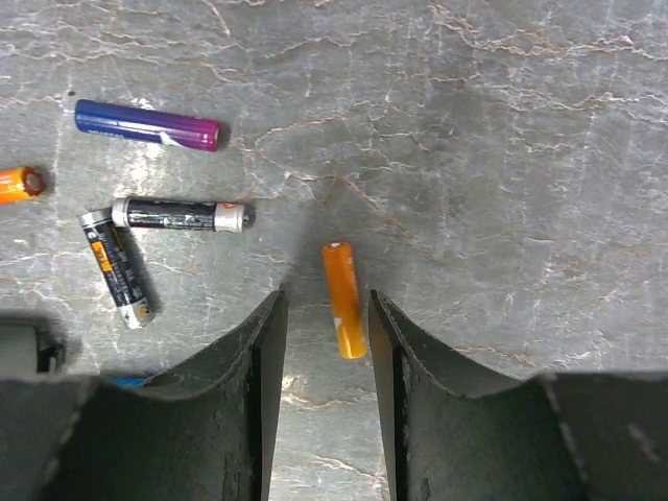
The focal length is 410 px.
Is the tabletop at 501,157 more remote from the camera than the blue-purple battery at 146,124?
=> Yes.
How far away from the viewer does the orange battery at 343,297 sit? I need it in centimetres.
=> 15.1 cm.
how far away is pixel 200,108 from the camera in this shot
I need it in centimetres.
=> 13.6 cm.
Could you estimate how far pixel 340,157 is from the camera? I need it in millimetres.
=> 144 mm.
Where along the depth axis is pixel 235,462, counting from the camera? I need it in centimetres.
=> 6.9 cm.
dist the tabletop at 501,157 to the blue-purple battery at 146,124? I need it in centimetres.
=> 12.3 cm.
